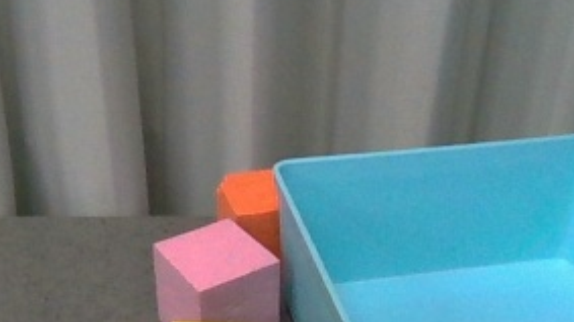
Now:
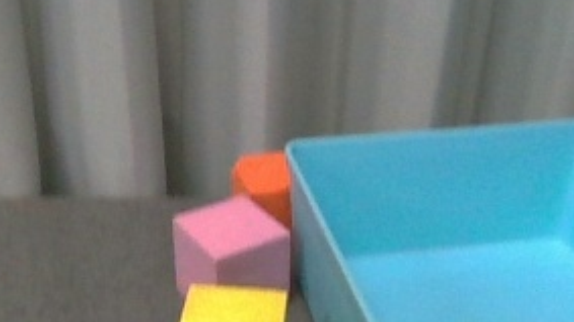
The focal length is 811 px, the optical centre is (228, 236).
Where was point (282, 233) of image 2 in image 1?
[271, 261]
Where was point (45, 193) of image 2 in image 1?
[19, 213]
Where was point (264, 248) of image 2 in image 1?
[252, 277]
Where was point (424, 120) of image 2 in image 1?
[420, 134]
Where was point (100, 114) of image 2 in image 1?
[76, 129]
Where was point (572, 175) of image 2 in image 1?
out of view
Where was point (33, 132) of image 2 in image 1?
[6, 149]
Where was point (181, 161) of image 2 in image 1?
[163, 176]
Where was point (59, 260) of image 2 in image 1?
[34, 287]
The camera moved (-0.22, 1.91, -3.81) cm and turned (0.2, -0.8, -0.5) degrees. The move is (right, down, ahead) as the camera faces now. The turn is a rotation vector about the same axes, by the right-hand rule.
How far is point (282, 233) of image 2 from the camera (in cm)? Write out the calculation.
In image 1: (271, 261)
Lens distortion: small
With the camera's turn undone = (271, 261) rotated by (-0.2, 0.8, 0.5) degrees = (282, 264)
Shift in y = 264 − 233 = 31 px
Pixels from centre = 264 − 236 = 28 px
Depth = (focal length × move down − pixels from centre × move ahead) / shift = (811 × 1.91 − 28 × (-3.81)) / 31 = (1549.01 − (-106.68)) / 31 = 1655.69 / 31 = 53.4 cm
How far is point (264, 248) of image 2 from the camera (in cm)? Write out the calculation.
In image 1: (252, 277)
Lens distortion: small
With the camera's turn undone = (252, 277) rotated by (-0.2, 0.8, 0.5) degrees = (263, 280)
Shift in y = 280 − 248 = 32 px
Pixels from centre = 280 − 236 = 44 px
Depth = (focal length × move down − pixels from centre × move ahead) / shift = (811 × 1.91 − 44 × (-3.81)) / 32 = (1549.01 − (-167.64)) / 32 = 1716.65 / 32 = 53.6 cm
